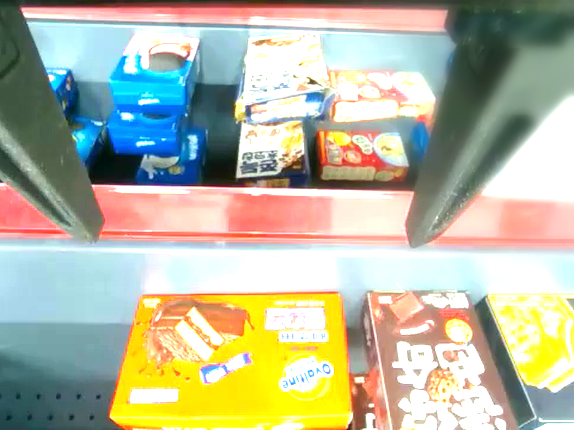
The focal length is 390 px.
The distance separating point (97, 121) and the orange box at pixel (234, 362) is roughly 56cm.
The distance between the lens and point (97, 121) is 69cm.
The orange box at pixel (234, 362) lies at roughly 30cm from the camera.
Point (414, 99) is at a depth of 56cm.
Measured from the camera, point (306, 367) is 30cm away.
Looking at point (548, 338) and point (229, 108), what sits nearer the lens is point (548, 338).
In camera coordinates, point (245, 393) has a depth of 29cm.
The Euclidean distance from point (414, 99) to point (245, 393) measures 45cm.
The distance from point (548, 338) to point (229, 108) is 54cm.
